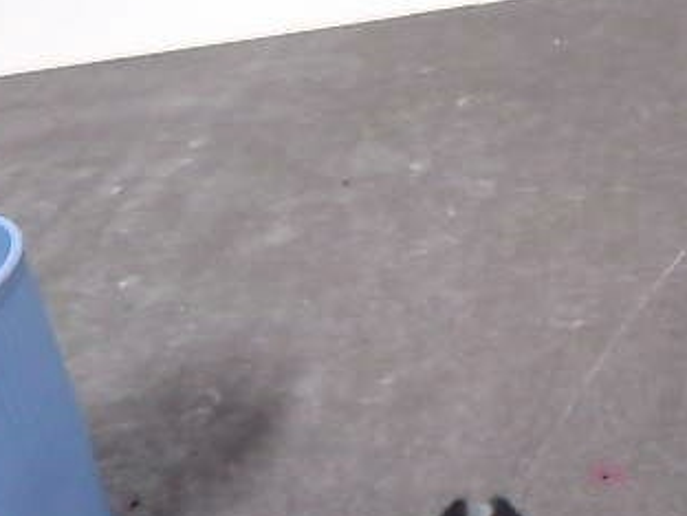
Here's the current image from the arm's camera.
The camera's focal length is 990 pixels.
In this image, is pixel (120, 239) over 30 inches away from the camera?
No
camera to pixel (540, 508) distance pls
11.3 inches
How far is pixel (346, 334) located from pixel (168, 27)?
18.3 inches
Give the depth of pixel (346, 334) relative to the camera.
15.6 inches
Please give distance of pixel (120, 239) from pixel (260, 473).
8.8 inches
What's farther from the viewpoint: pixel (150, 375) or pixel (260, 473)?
Pixel (150, 375)
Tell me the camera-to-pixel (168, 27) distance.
31.3 inches
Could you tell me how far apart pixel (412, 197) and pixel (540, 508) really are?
8.9 inches
